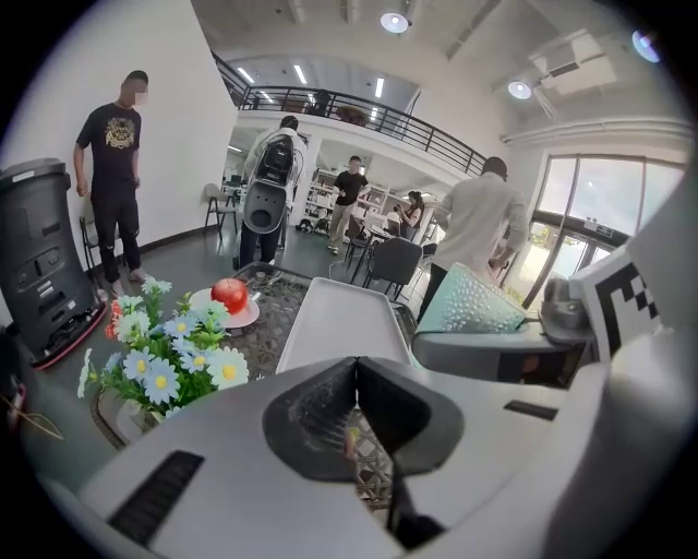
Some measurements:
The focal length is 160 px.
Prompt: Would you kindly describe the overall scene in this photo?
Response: This is a wide, fisheye view of a bright indoor room with white walls, a railed upper level and large windows on the right. Several people are standing or sitting around the room among chairs and tables. In the foreground, a gripper reaches towards a table holding flowers, a red item on a plate and a pale tray.

Prompt: Guess how far the tray at (336, 326) is from the lens.
Response: I'd say 1.3 ft.

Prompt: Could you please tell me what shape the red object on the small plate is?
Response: Roughly round

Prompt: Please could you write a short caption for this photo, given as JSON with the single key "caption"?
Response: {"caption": "A gripper's view of a table with flowers and a tray, with people in a bright room beyond"}

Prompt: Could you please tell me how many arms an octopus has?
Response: Eight

